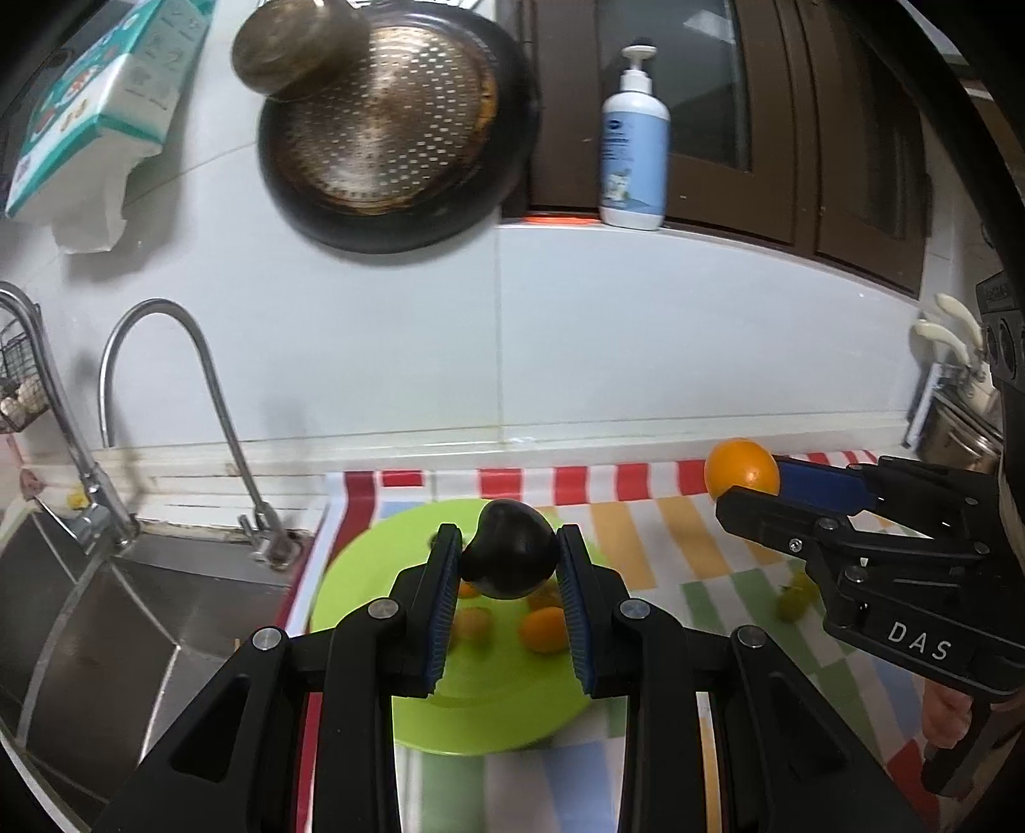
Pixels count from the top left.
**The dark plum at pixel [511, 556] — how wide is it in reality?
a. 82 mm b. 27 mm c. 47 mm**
b

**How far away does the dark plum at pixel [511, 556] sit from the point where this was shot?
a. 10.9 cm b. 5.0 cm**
a

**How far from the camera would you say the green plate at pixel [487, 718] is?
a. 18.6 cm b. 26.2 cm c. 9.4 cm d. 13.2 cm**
a

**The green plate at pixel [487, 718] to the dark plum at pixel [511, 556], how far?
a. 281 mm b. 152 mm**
b

